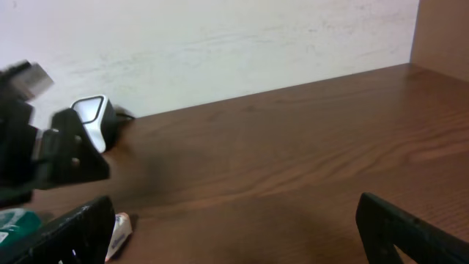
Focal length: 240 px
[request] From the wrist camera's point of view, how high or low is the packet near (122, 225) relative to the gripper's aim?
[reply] down by 0.149 m
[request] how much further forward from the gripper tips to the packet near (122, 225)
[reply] approximately 0.138 m
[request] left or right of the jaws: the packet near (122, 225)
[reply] left
